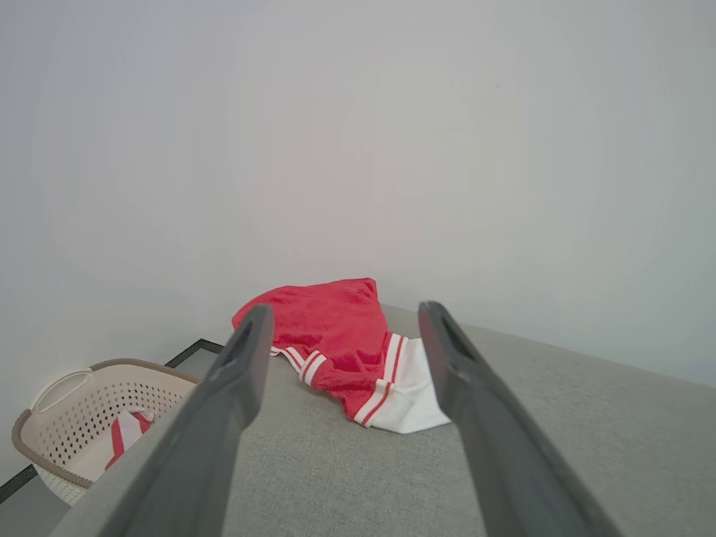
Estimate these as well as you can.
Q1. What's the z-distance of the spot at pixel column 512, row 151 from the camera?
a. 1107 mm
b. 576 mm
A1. b

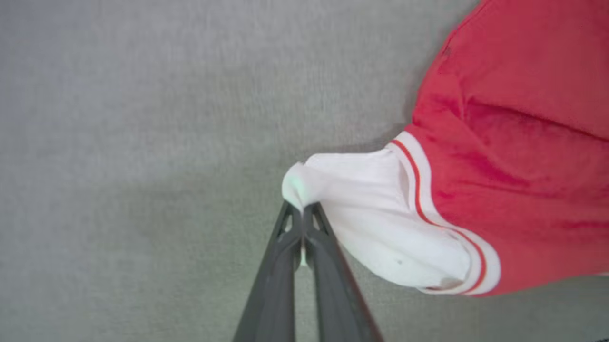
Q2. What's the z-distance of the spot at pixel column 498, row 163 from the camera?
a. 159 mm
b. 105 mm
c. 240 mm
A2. a

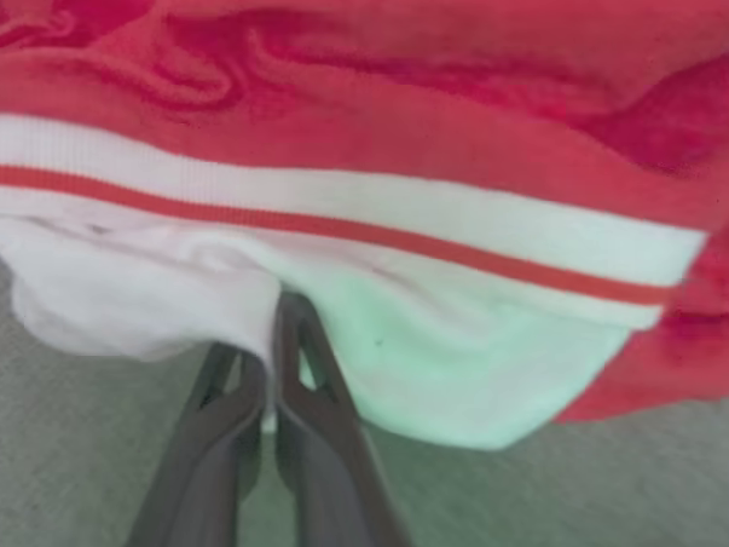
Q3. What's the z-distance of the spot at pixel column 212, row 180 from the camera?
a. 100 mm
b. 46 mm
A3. a

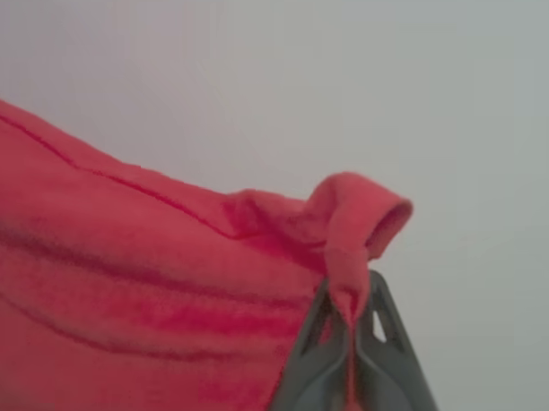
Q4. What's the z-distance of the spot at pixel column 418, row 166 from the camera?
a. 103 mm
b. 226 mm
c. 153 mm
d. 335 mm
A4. b

